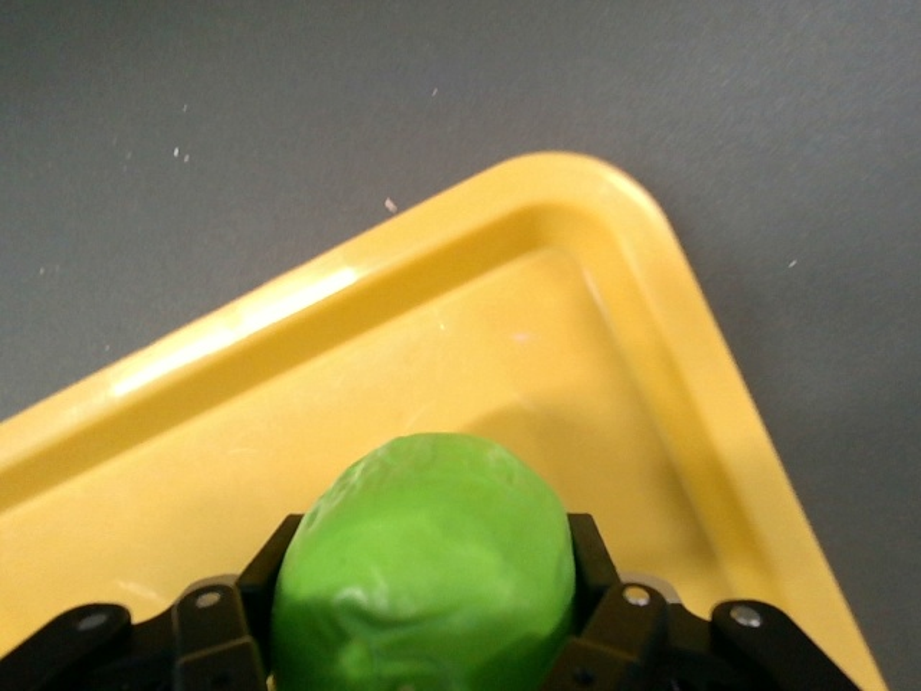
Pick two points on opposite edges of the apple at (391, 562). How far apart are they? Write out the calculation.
Real size ~ 5.9 cm
Endpoints: (282, 562), (574, 562)
Size in the image = 574 - 282 = 292 px
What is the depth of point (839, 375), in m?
0.18
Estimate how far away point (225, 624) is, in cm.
10.4
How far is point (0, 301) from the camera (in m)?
0.21
